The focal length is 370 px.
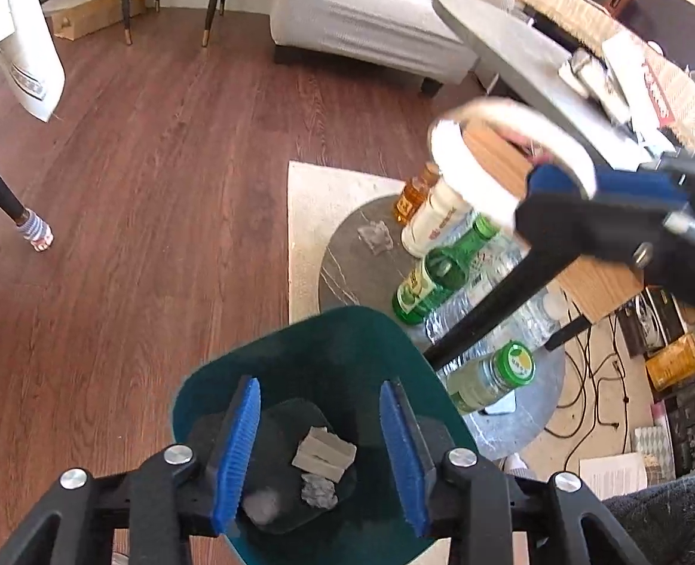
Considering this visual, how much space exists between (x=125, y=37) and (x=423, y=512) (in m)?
1.548

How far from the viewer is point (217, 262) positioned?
627 millimetres

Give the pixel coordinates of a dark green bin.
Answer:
(360, 549)

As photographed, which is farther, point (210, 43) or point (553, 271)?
point (210, 43)

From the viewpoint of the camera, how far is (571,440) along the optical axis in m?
0.675

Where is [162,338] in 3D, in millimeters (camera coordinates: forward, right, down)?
(526, -293, 88)

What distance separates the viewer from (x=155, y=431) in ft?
1.483

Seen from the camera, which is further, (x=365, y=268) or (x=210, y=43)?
(x=210, y=43)

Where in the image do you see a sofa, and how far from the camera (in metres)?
[366,11], 0.854 metres

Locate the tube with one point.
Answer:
(467,166)

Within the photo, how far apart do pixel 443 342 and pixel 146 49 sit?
130.0 cm

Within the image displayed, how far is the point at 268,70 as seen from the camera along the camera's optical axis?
1.020 m

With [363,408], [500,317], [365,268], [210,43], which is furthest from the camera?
[210,43]

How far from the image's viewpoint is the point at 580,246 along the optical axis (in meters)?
0.084

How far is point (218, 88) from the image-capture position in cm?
89.8

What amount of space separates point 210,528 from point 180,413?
8.64 inches

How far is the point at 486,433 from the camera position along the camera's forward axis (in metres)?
0.473

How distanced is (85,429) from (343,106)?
1032mm

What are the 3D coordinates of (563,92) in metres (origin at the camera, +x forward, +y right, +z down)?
(0.182, 0.140, -0.121)

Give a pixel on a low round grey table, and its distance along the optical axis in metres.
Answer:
(366,262), 0.555 metres

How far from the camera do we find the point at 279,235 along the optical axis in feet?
2.293
